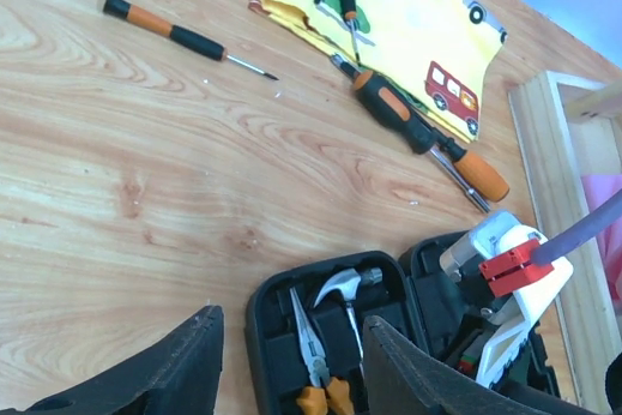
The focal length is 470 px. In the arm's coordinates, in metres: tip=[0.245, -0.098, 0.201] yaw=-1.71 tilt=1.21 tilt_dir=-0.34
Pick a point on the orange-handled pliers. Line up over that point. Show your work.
Orange-handled pliers: pixel (327, 392)
Where the gripper would land: (157, 361)
Gap right in the image ≈ 0.117 m
Gap up in the image ≈ -0.017 m
Image right, in the arm's axes = (cos(yaw), sin(yaw)) = (cos(-1.71), sin(-1.71)) = (-0.139, -0.990)
Image up, in the arm's axes = (-sin(yaw), cos(yaw)) = (0.990, -0.139)
Move = gap right * image right + gap up * image up = 0.117 * (-0.139, -0.990) + (-0.017) * (0.990, -0.139) = (-0.033, -0.113) m
New position = tip + move = (0.245, -0.098) + (-0.033, -0.113) = (0.212, -0.211) m
Length of the move = sqrt((-0.033)^2 + (-0.113)^2) = 0.118 m
Already lined up (within 0.02 m)? 0.118 >= 0.02, so no
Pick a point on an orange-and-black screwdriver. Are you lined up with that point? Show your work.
Orange-and-black screwdriver: pixel (116, 6)
Where the gripper would land: (157, 361)
Gap right in the image ≈ -0.061 m
Gap up in the image ≈ 0.247 m
Image right, in the arm's axes = (cos(yaw), sin(yaw)) = (cos(-1.71), sin(-1.71)) = (-0.139, -0.990)
Image up, in the arm's axes = (-sin(yaw), cos(yaw)) = (0.990, -0.139)
Move = gap right * image right + gap up * image up = -0.061 * (-0.139, -0.990) + 0.247 * (0.990, -0.139) = (0.253, 0.026) m
New position = tip + move = (0.245, -0.098) + (0.253, 0.026) = (0.498, -0.072) m
Length of the move = sqrt(0.253^2 + 0.026^2) = 0.254 m
Lined up (within 0.02 m)? 0.254 >= 0.02, so no
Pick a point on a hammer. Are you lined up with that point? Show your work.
Hammer: pixel (346, 282)
Where the gripper would land: (157, 361)
Gap right in the image ≈ 0.134 m
Gap up in the image ≈ 0.067 m
Image right, in the arm's axes = (cos(yaw), sin(yaw)) = (cos(-1.71), sin(-1.71)) = (-0.139, -0.990)
Image up, in the arm's axes = (-sin(yaw), cos(yaw)) = (0.990, -0.139)
Move = gap right * image right + gap up * image up = 0.134 * (-0.139, -0.990) + 0.067 * (0.990, -0.139) = (0.048, -0.142) m
New position = tip + move = (0.245, -0.098) + (0.048, -0.142) = (0.293, -0.240) m
Length of the move = sqrt(0.048^2 + (-0.142)^2) = 0.150 m
Lined up (within 0.02 m)? 0.150 >= 0.02, so no
